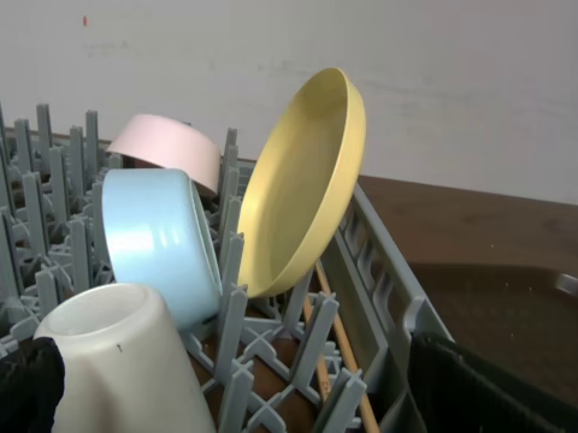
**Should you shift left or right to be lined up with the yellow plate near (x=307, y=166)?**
right

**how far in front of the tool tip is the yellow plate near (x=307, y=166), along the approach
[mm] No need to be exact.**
226 millimetres

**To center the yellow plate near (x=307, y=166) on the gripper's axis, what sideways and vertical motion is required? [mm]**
right 60 millimetres, then down 29 millimetres

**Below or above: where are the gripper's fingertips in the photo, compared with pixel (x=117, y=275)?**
below

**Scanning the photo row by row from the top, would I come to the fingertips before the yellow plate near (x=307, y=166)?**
no

